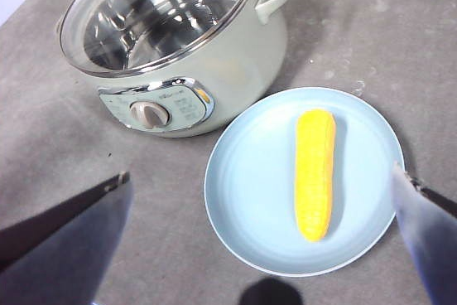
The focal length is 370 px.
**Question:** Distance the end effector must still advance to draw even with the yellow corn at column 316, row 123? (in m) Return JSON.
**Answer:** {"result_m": 0.230}

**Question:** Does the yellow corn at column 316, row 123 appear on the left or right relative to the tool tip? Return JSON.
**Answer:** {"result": "right"}

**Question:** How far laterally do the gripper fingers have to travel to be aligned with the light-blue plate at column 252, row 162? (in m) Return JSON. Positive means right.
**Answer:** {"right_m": -0.014}

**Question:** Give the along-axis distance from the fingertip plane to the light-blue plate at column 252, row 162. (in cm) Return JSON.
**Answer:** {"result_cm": 25.0}

